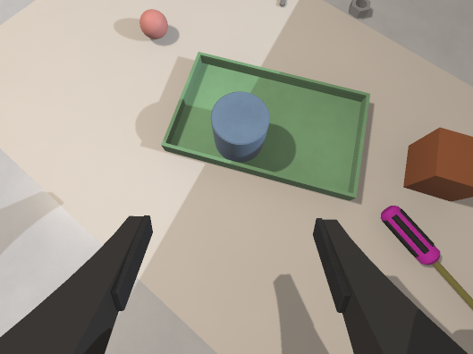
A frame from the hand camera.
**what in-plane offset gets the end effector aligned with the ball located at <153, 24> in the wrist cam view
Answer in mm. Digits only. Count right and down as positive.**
(-79, -60)

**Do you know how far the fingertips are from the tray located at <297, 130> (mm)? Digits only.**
158

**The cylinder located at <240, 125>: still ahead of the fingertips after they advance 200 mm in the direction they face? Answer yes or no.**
no

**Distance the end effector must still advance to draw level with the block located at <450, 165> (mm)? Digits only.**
88

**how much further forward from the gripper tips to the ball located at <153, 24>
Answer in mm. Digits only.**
207

